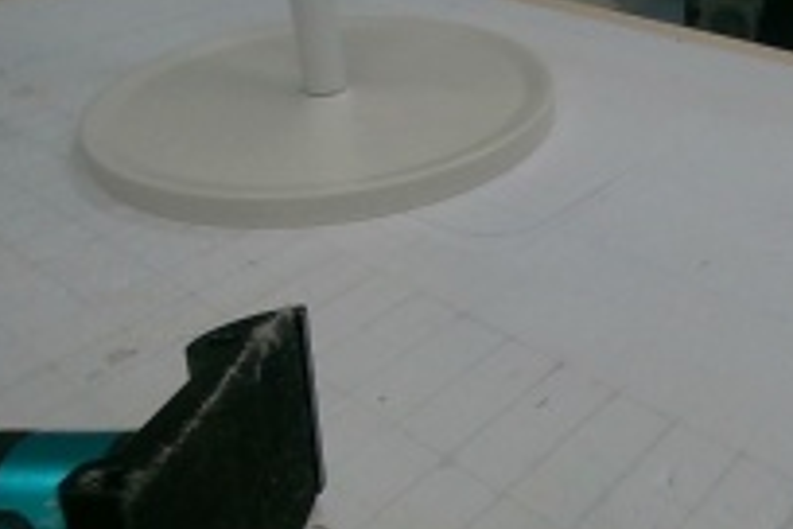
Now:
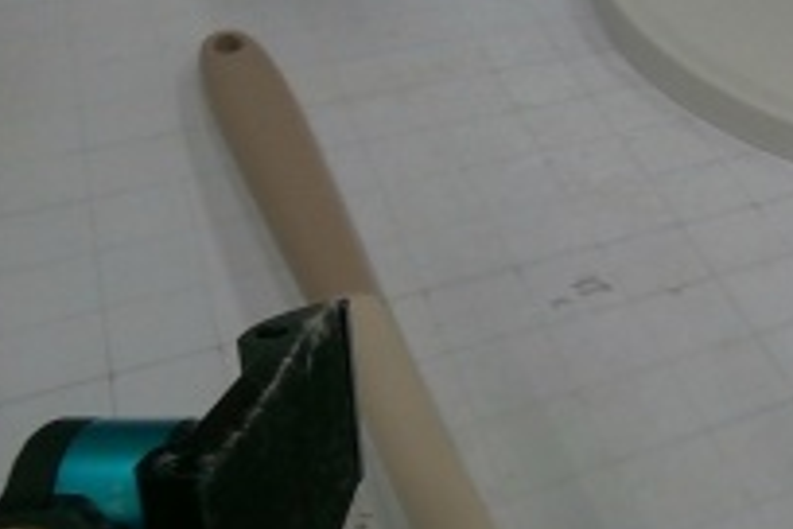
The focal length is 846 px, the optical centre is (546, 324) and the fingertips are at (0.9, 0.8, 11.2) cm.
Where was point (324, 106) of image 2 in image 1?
out of view
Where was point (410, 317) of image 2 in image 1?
out of view
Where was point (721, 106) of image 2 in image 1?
[210, 209]
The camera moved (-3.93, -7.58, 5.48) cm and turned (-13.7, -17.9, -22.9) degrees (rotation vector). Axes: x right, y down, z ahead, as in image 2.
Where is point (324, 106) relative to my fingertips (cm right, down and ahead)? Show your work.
In image 1: out of view, so can't triangulate
Depth by eye ≈ 24.7 cm
Right of the camera = (x − centre x) × depth / focal length = (324 − 546) × 24.7 / 846 = -6.5 cm
Down from the camera = (y − centre y) × depth / focal length = (106 − 324) × 24.7 / 846 = -6.4 cm
Offset = (right, down, depth) − fingertips = (-6.5, -6.4, 24.7) − (0.9, 0.8, 11.2) = (-7.4, -7.2, 13.5) cm
Between the fingers? no
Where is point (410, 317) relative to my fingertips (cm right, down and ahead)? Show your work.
In image 1: out of view, so can't triangulate
Depth by eye ≈ 20.1 cm
Right of the camera = (x − centre x) × depth / focal length = (410 − 546) × 20.1 / 846 = -3.2 cm
Down from the camera = (y − centre y) × depth / focal length = (317 − 324) × 20.1 / 846 = -0.2 cm
Offset = (right, down, depth) − fingertips = (-3.2, -0.2, 20.1) − (0.9, 0.8, 11.2) = (-4.1, -1.0, 8.9) cm
Between the fingers? no
